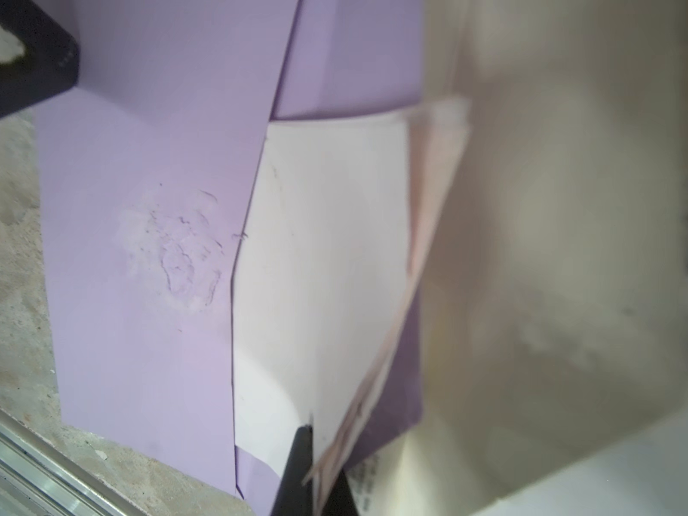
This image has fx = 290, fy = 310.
the spot at pixel (67, 99) behind the spot at pixel (539, 15) (depth) (centimetres): 2.3
the spot at pixel (62, 482) behind the spot at pixel (9, 83) (depth) (centimetres): 9.0
the spot at pixel (10, 257) behind the spot at pixel (305, 208) (depth) (centimetres): 3.0
